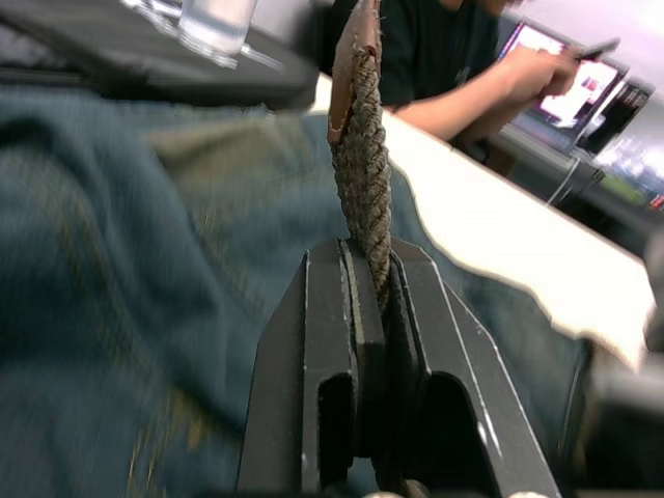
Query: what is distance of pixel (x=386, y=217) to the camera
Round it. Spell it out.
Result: eight centimetres
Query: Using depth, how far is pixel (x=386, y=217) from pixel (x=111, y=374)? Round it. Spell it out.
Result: ten centimetres
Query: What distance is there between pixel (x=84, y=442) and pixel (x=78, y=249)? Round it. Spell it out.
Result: six centimetres
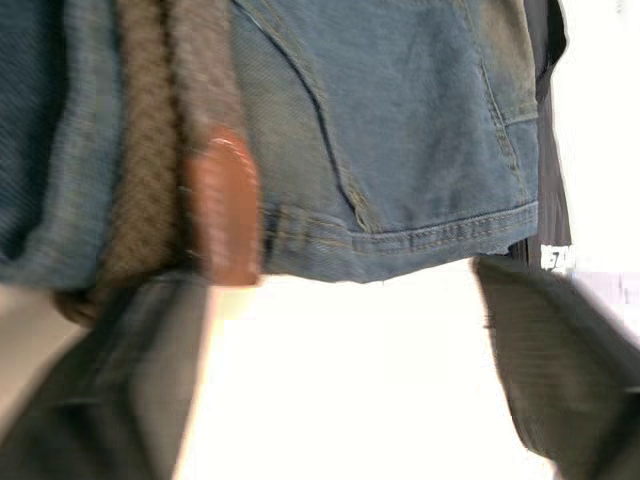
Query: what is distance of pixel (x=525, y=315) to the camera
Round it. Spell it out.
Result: eight centimetres
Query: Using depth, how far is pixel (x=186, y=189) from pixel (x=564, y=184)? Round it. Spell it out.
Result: sixty-one centimetres
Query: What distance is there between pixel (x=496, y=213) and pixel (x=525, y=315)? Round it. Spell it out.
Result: eighteen centimetres
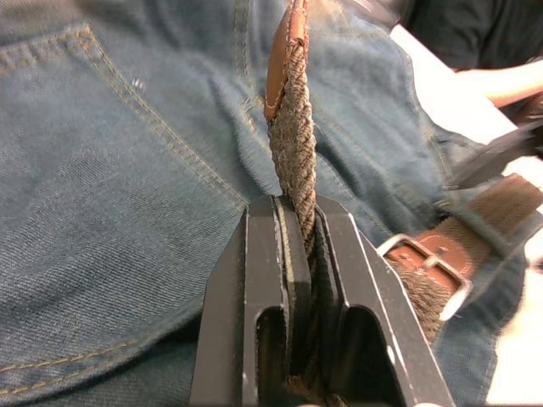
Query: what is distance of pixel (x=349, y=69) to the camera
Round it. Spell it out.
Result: thirty-one centimetres
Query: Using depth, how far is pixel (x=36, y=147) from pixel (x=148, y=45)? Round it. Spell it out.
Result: eleven centimetres
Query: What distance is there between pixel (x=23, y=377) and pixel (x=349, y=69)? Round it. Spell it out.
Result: thirty-two centimetres
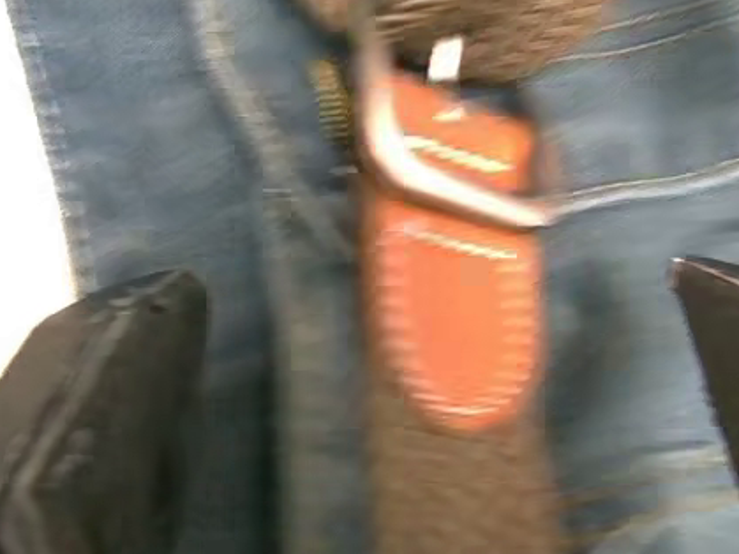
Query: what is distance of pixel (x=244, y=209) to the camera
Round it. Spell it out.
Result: eleven centimetres
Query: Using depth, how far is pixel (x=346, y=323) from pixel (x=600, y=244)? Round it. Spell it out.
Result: five centimetres
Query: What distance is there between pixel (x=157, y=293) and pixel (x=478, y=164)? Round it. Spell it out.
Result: five centimetres
